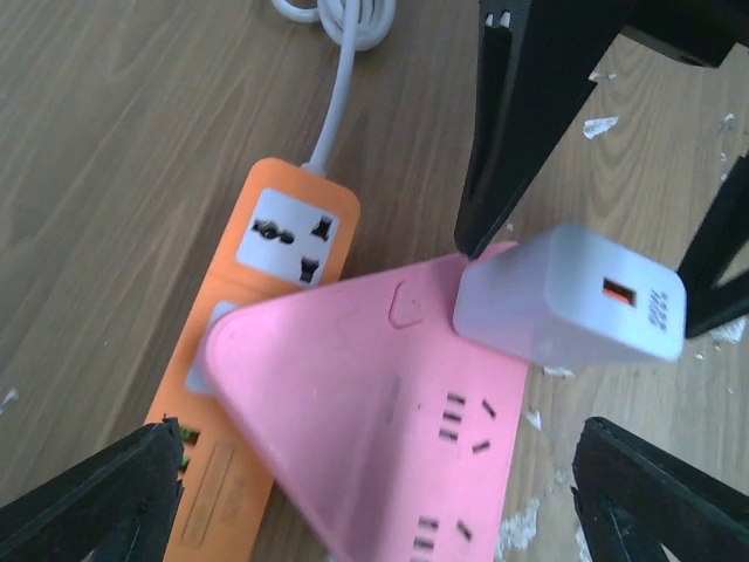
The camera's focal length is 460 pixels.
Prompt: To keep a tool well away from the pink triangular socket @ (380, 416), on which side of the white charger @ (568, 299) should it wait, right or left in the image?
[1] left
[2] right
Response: [2] right

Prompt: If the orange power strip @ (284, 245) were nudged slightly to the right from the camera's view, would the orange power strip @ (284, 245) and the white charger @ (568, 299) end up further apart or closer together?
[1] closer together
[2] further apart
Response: [1] closer together

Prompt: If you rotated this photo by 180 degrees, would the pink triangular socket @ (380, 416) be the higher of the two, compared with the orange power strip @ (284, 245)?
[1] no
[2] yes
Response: [2] yes

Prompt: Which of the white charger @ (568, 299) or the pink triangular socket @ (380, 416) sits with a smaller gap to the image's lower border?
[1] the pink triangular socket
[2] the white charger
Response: [1] the pink triangular socket

